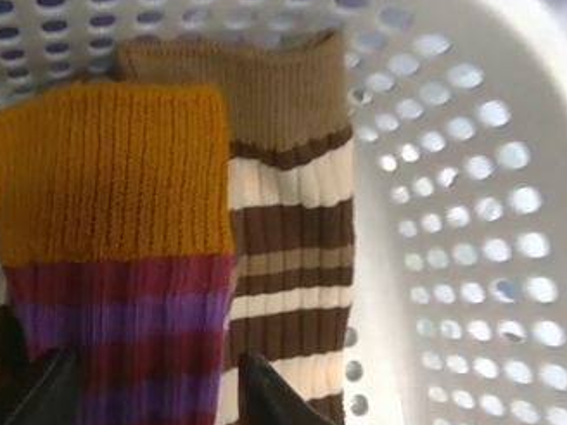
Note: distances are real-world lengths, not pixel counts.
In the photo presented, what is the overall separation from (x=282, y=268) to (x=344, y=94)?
54mm

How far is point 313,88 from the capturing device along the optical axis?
18.4 cm

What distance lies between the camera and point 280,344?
20.7cm

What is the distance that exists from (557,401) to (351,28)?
11.0cm

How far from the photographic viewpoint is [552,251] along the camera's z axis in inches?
6.89

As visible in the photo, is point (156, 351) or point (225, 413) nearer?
point (156, 351)

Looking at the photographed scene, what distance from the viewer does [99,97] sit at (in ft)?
0.49

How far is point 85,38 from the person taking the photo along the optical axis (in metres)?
0.16

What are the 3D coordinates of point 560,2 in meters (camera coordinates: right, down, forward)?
(0.100, -0.076, 0.264)

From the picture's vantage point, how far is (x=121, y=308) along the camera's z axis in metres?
0.15

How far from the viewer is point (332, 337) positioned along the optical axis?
216 millimetres

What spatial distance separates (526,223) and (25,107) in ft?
0.42

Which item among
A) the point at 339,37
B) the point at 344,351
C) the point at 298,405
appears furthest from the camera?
the point at 344,351

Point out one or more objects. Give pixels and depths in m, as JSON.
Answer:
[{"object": "white perforated plastic basket", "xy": [493, 180], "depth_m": 0.183}]

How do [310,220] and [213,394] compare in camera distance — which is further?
[310,220]

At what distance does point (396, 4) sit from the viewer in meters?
0.16

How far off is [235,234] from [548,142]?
84mm

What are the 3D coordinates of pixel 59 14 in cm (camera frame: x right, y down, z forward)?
(-5.1, -4.5, 15.0)
